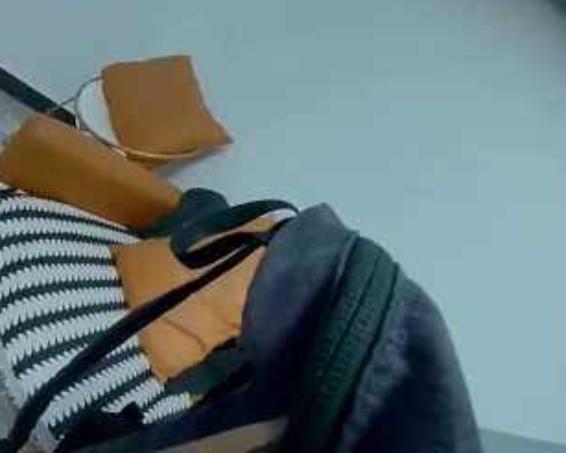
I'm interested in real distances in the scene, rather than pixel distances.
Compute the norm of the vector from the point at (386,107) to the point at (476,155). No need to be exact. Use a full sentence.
A straight line from the point at (386,107) to the point at (476,155) would be 16 inches long.
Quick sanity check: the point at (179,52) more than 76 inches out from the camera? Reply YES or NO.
NO.
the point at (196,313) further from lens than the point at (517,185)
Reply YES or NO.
NO.
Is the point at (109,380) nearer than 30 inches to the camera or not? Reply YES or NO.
YES.
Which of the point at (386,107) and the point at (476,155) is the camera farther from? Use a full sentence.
In terms of distance to the camera, between the point at (386,107) and the point at (476,155) the larger belongs to the point at (386,107).
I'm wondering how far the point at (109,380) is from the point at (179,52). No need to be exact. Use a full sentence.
Going straight from the point at (179,52) to the point at (109,380) covers 60 inches.
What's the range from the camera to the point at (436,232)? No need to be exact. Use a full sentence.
In this image, the depth of the point at (436,232) is roughly 35 inches.
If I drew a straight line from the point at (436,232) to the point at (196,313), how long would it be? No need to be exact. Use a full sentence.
The direct distance between the point at (436,232) and the point at (196,313) works out to 32 inches.
